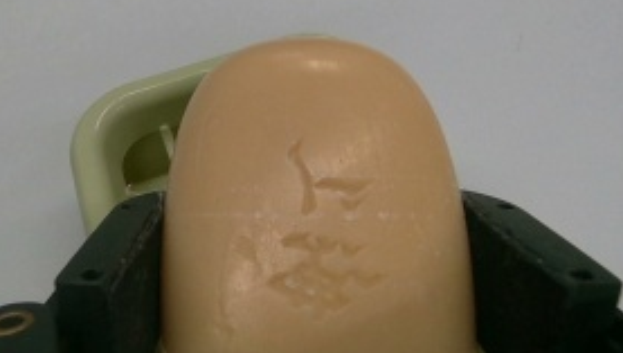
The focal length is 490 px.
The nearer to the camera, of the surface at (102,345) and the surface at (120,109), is the surface at (102,345).
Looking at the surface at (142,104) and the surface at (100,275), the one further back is the surface at (142,104).
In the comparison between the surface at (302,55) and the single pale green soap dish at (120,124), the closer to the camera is the surface at (302,55).
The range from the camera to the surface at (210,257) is seven centimetres.
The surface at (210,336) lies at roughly seven centimetres from the camera.
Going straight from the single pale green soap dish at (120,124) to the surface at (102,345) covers eight centimetres.
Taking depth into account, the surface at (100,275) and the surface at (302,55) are five centimetres apart.
